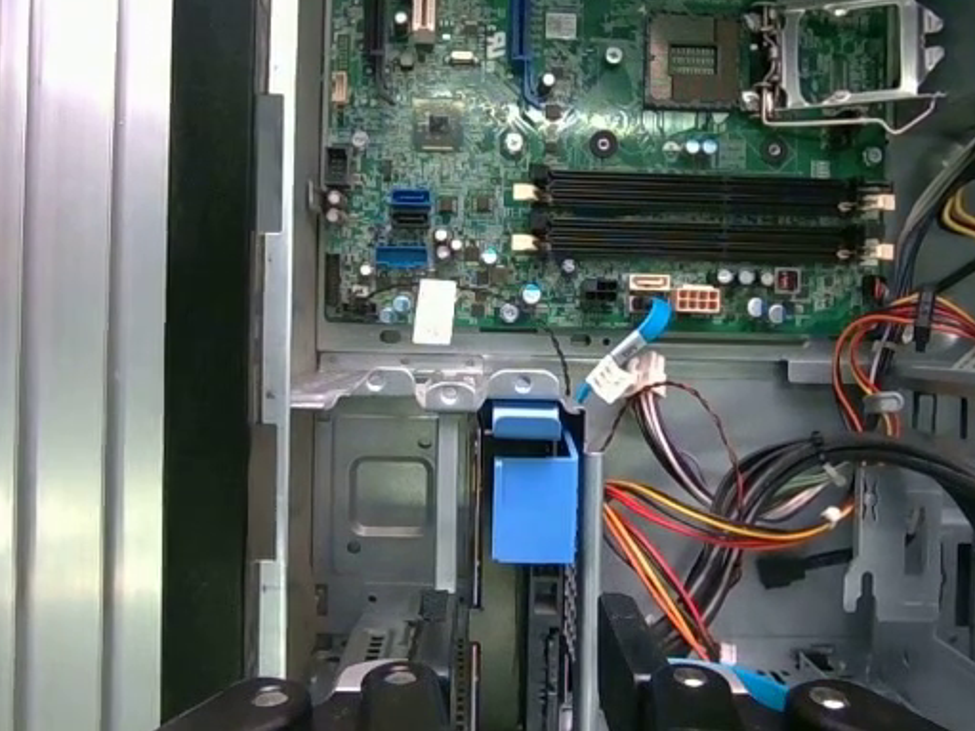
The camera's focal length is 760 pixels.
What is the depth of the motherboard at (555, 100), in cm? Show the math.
Actual span ≈ 21.6 cm
Opposite edges: (327, 100), (842, 100)
Span in pixels = 842 - 327 = 515 px
Depth = focal length × actual span / span in pixels = 760 × 21.6 / 515 = 31.9 cm
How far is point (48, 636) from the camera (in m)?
0.342
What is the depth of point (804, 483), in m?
0.303
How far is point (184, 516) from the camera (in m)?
0.168
